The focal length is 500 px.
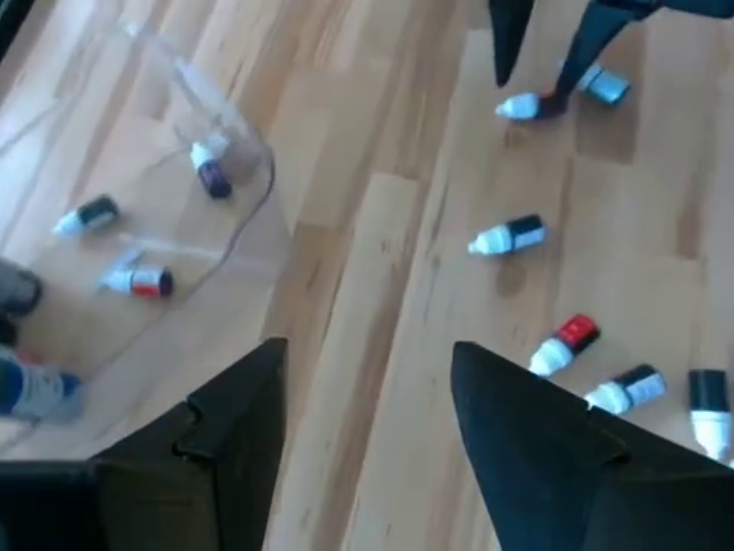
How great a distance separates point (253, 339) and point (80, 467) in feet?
1.005

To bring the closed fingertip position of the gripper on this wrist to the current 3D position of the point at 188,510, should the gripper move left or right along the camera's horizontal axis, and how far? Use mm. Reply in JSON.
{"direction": "left", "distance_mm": 20}

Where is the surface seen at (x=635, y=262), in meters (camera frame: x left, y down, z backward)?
(-0.175, -0.008, -0.334)

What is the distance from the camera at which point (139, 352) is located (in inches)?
13.14

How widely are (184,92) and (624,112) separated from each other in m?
0.344

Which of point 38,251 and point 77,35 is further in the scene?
point 77,35

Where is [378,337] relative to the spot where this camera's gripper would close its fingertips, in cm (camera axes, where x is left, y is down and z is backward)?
(-0.4, 2.1, -21.8)

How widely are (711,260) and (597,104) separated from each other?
0.443 ft

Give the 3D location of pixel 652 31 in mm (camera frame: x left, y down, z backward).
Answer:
(-219, -188, -394)

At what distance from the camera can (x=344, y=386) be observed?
318mm

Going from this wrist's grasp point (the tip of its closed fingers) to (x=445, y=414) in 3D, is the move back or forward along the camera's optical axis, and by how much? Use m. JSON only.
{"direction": "forward", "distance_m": 0.200}

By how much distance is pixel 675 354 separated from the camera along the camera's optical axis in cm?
31.4

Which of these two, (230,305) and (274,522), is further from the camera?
(230,305)

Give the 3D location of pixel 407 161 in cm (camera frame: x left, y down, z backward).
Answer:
(-2.9, -8.4, -37.0)

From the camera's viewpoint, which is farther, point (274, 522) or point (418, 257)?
point (418, 257)

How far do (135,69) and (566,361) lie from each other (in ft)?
1.349

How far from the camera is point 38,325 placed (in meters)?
0.345

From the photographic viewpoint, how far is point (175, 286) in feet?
1.144

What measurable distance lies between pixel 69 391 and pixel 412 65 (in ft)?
1.141

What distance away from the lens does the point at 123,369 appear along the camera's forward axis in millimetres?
331

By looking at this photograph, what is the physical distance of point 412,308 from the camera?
333mm

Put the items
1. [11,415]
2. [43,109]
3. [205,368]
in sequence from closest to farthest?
1. [11,415]
2. [205,368]
3. [43,109]

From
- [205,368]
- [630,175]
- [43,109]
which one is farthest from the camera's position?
[43,109]

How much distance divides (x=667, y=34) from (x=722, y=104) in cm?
7.1

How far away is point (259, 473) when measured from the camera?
0.251ft

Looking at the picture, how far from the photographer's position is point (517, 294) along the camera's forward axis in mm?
332

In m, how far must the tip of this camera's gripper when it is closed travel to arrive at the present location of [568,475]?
0.049
